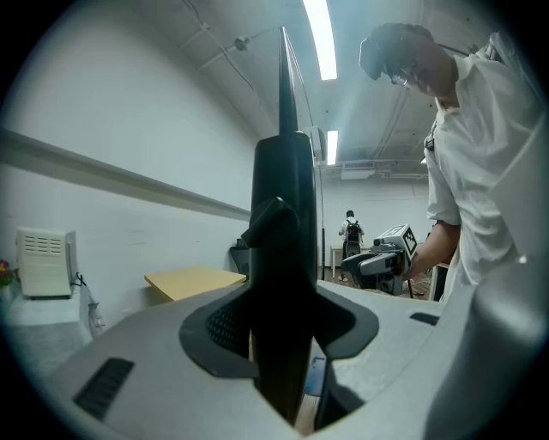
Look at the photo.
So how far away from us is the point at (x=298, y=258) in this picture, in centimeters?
roughly 7.9 centimeters
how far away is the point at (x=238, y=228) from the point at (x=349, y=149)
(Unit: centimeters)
roughly 358.9 centimeters
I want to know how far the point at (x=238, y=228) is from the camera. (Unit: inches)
roughly 82.4 inches
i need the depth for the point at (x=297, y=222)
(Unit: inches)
roughly 3.1 inches
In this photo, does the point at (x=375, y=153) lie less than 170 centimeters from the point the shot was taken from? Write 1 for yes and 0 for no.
0
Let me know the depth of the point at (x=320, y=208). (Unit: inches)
roughly 169.2 inches
